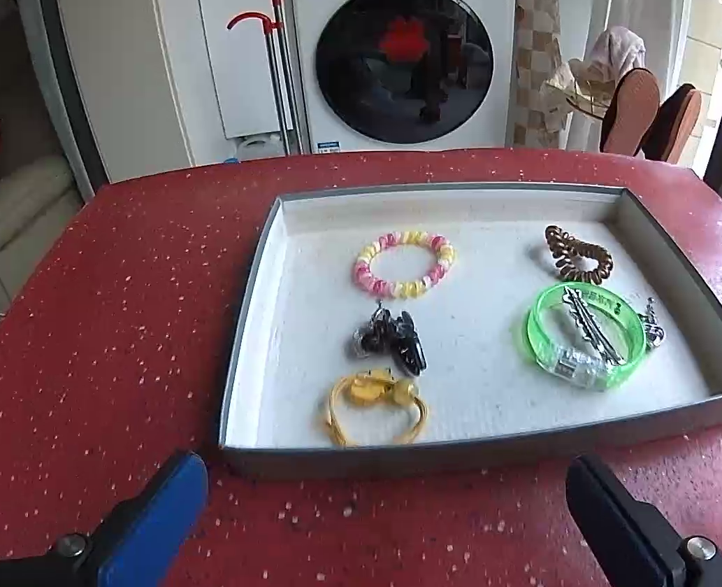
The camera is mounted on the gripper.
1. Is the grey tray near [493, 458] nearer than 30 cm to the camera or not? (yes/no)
yes
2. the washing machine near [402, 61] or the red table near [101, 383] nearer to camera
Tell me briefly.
Pretty sure it's the red table.
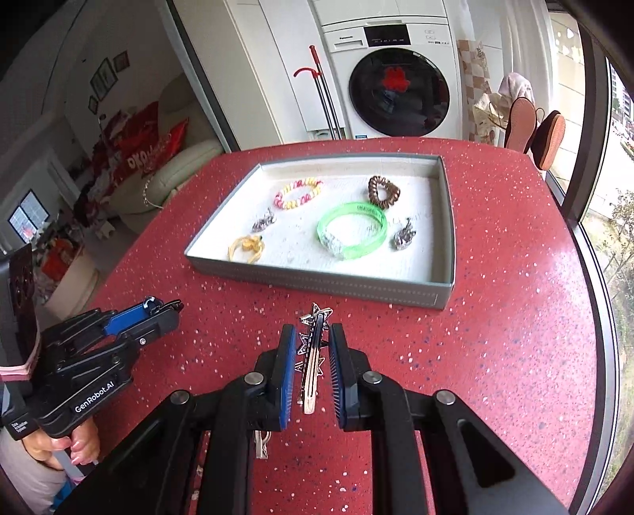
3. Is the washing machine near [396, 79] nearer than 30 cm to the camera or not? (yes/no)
no
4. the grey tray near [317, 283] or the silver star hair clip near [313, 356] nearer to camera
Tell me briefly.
Pretty sure it's the silver star hair clip.
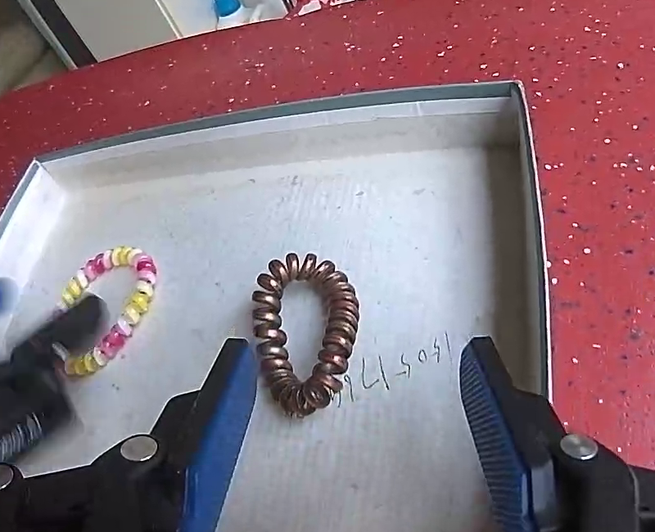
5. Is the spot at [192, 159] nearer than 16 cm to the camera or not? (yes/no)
no
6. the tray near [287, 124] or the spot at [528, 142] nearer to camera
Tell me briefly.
Pretty sure it's the spot at [528, 142].
